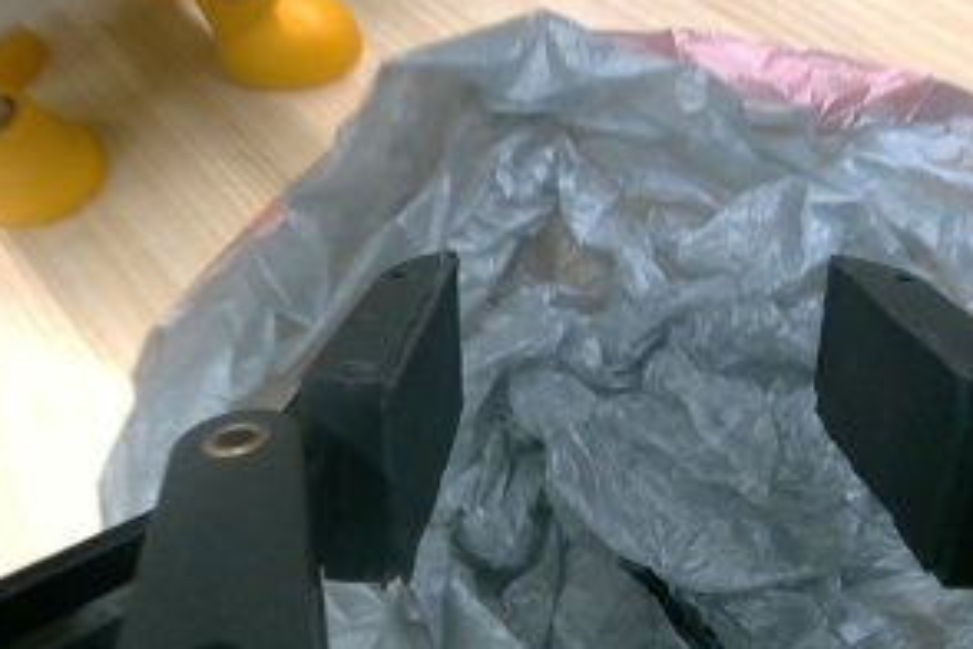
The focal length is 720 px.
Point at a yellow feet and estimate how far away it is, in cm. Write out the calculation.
Position in the image: (21, 173)
Edge pixels: (1, 128), (44, 224)
Size in the image = sqrt((44 - 1)**2 + (224 - 128)**2) = 105 px
True size ~ 2.9 cm
Depth = focal length * true size / size in the image = 720 * 2.9 / 105 = 19.9 cm
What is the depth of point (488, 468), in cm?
12.8
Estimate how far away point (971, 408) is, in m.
0.071
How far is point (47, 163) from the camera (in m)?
0.197
